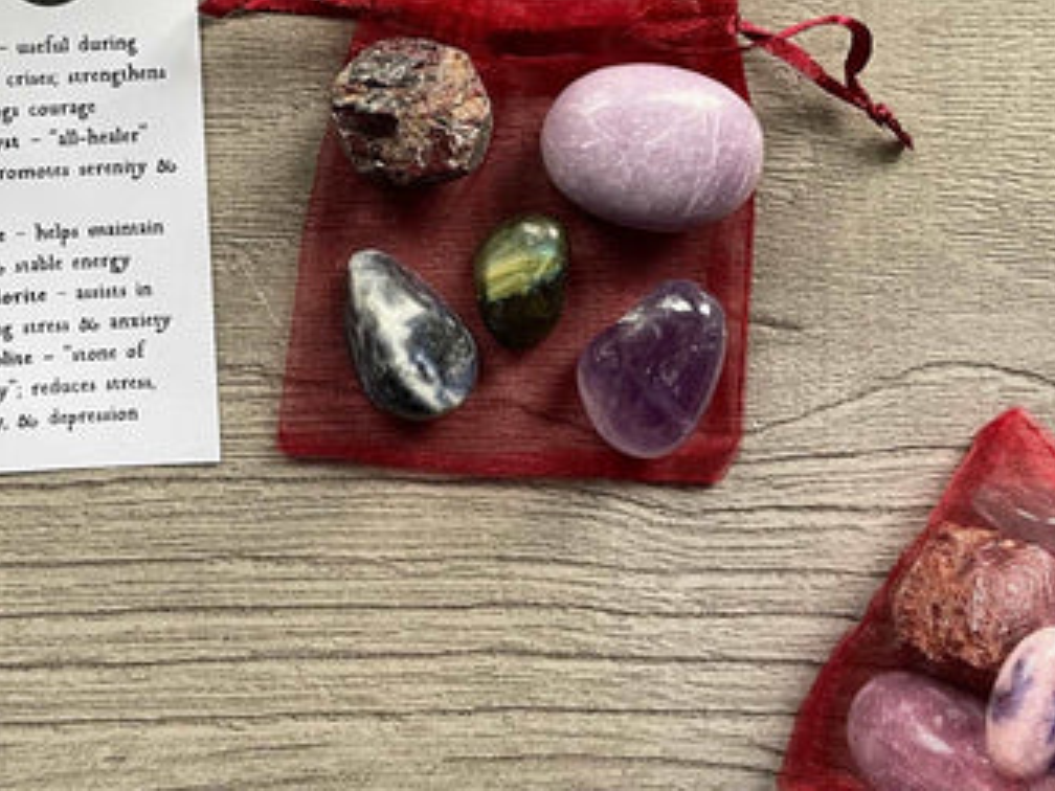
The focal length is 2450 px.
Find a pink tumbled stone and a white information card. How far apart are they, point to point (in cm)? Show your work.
Pink tumbled stone: pixel (651, 145), depth ≈ 37.4 cm
White information card: pixel (58, 149), depth ≈ 39.1 cm
Offset across the image ≈ 9.3 cm
Depth offset = 39.1 - 37.4 = 1.7 cm
Straight-line distance = √(offset across the image² + depth offset²) = √(9.3² + 1.7²) = 9.5 cm
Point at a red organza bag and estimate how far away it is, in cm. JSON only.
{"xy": [525, 58], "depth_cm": 39.1}
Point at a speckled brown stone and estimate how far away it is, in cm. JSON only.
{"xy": [978, 601], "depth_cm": 37.1}
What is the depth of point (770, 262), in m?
0.39
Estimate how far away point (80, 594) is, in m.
0.39
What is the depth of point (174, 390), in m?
0.39
